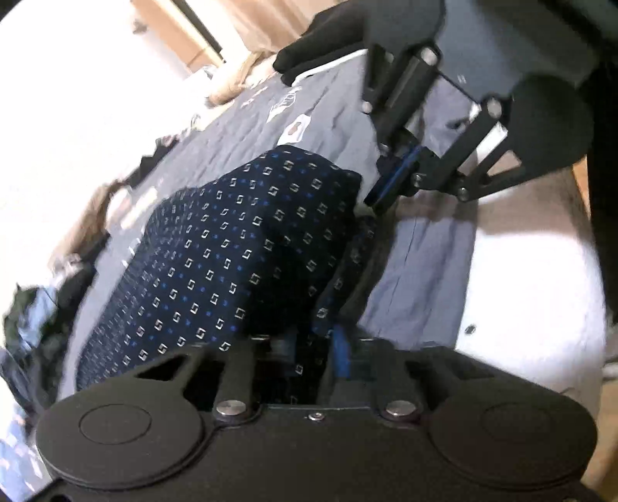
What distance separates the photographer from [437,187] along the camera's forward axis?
132 mm

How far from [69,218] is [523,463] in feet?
6.422

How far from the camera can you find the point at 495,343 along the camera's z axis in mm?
119

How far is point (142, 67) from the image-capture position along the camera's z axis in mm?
1502

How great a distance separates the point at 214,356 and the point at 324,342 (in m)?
0.070

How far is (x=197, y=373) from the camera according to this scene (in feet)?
0.258

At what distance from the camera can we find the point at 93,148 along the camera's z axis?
132.7 cm

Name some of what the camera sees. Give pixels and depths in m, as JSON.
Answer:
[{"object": "grey-blue bedspread", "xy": [328, 112], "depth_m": 0.333}, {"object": "navy garment", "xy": [239, 247], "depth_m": 0.142}]

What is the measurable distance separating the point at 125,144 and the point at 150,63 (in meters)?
0.720

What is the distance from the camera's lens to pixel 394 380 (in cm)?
7.4

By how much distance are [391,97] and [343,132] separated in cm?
16.1

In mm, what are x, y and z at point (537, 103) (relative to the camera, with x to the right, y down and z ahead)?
(86, -60, 78)

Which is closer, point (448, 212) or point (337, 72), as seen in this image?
point (448, 212)

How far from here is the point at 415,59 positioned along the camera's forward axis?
0.349 feet

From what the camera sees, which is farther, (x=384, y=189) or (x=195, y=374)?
(x=384, y=189)

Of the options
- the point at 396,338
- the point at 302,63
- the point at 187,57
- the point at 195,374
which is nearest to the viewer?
the point at 195,374

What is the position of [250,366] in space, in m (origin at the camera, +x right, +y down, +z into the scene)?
(-0.020, 0.033, 0.081)

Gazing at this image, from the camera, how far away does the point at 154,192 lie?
2.642 feet
